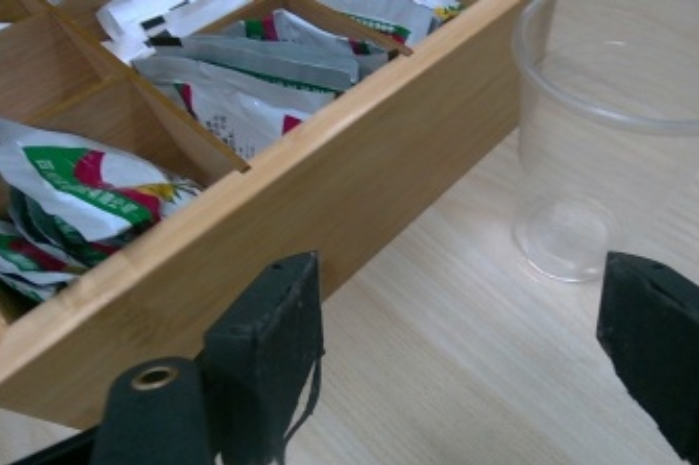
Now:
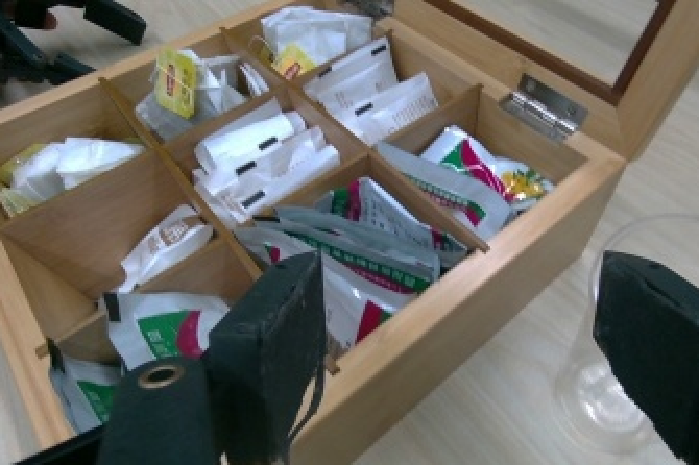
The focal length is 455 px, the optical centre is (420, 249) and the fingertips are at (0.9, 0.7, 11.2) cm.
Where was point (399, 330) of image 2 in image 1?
[315, 128]
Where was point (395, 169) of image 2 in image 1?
[314, 3]
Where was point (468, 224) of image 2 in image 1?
[391, 39]
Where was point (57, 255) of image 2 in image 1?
out of view
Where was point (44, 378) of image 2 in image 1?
out of view
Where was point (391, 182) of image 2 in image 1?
[308, 12]
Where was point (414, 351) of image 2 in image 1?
[332, 155]
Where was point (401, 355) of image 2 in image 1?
[319, 153]
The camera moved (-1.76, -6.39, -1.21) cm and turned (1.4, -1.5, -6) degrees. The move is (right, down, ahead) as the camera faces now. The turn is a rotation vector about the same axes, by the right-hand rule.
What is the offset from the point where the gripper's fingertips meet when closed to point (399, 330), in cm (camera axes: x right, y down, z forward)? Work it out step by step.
Same point in image 1: (315, 128)
Lens distortion: small
With the camera's turn undone = (315, 128) rotated by (-1.4, 1.5, 6) degrees = (341, 131)
Disparity in y = 131 - 330 = -199 px
Pixels from centre = 131 - 249 = -118 px
Depth = (focal length × move down - pixels from centre × move ahead) / disparity = (455 × (-6.39) - (-118) × (-1.21)) / (-199) = (-2907.45 - 142.78) / (-199) = -3050.23 / (-199) = 15.3 cm
Right of the camera = (x - centre x) × depth / focal length = (399 - 420) × 15.3 / 455 = -0.7 cm
Down from the camera = (y - centre y) × depth / focal length = (330 - 249) × 15.3 / 455 = 2.7 cm
Offset = (right, down, depth) - fingertips = (-0.7, 2.7, 15.3) - (0.9, 0.7, 11.2) = (-1.6, 2.0, 4.1) cm
If I closed now, would that point be between the fingertips? no
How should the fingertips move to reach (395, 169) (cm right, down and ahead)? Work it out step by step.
Same point in image 1: (314, 3)
Lens distortion: small
With the camera's turn undone = (314, 3) rotated by (-1.4, 1.5, 6) degrees = (353, 9)
Disparity in y = 9 - 169 = -160 px
Pixels from centre = 9 - 249 = -240 px
Depth = (focal length × move down - pixels from centre × move ahead) / disparity = (455 × (-6.39) - (-240) × (-1.21)) / (-160) = (-2907.45 - 290.4) / (-160) = -3197.85 / (-160) = 20.0 cm
Right of the camera = (x - centre x) × depth / focal length = (395 - 420) × 20.0 / 455 = -1.1 cm
Down from the camera = (y - centre y) × depth / focal length = (169 - 249) × 20.0 / 455 = -3.5 cm
Offset = (right, down, depth) - fingertips = (-1.1, -3.5, 20.0) - (0.9, 0.7, 11.2) = (-2.0, -4.2, 8.8) cm
If I closed now, would that point be between the fingertips? no
